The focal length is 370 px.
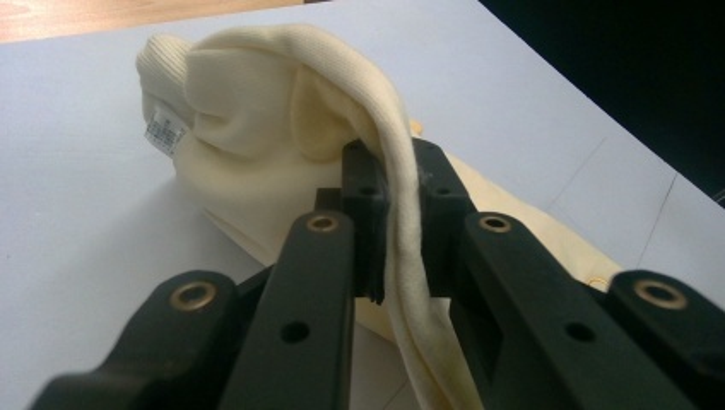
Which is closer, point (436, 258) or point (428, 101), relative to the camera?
point (436, 258)

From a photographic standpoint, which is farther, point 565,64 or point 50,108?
point 565,64

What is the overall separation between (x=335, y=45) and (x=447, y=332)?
80 millimetres

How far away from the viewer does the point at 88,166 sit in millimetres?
200

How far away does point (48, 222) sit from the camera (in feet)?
0.58

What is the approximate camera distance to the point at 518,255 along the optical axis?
71mm

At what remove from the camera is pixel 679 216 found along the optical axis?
40.6cm

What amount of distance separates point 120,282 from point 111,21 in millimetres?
217

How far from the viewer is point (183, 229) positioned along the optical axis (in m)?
0.20

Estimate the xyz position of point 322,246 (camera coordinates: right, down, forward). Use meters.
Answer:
(-0.008, 0.008, 0.074)

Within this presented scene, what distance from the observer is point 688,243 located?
0.38 m

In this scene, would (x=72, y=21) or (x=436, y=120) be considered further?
(x=436, y=120)

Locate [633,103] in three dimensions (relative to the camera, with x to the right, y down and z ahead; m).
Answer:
(0.406, -0.153, 0.551)

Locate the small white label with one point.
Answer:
(163, 132)

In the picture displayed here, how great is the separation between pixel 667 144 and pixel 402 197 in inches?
25.16

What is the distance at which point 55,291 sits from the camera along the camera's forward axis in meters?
0.16

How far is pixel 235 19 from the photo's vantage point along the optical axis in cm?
31.0

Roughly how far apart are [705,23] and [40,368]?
2.355 ft
